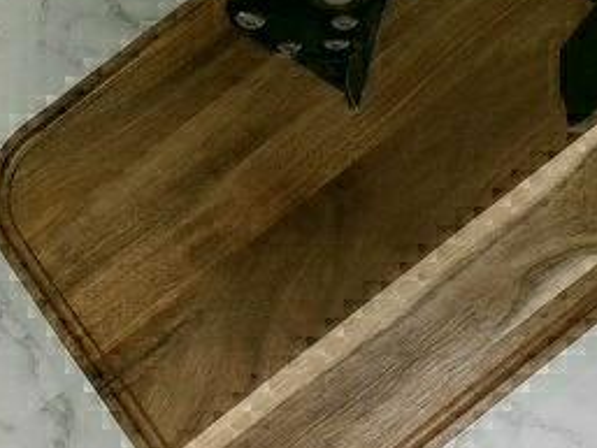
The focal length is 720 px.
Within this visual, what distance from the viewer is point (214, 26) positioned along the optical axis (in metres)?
0.47

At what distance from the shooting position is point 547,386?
412 mm

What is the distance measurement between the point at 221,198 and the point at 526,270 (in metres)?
0.19

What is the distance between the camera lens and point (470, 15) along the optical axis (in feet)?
1.47

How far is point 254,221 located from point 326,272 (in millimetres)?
54

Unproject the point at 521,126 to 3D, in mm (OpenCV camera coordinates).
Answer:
(135, -59, 431)

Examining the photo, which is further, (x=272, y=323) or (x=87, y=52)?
(x=87, y=52)

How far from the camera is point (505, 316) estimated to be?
1.349 ft

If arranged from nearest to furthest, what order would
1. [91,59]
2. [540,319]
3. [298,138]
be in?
[540,319]
[298,138]
[91,59]

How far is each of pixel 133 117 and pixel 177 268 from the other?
102 mm

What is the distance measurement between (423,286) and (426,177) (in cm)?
6.6

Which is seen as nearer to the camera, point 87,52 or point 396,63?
point 396,63

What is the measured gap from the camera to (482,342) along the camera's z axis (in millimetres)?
410

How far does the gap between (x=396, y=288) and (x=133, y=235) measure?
16.3 cm

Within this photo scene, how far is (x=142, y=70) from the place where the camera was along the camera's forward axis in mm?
465

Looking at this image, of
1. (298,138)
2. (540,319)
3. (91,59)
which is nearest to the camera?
(540,319)

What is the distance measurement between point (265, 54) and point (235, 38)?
2.3 centimetres

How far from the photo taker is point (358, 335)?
417 millimetres

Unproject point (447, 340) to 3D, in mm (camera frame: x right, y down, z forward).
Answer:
(86, 67, 412)

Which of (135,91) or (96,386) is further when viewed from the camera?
(135,91)

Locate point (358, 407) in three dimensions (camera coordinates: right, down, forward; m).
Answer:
(0.035, 0.106, 0.410)

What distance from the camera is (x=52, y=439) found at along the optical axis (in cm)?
43.8

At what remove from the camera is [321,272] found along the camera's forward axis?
426 millimetres
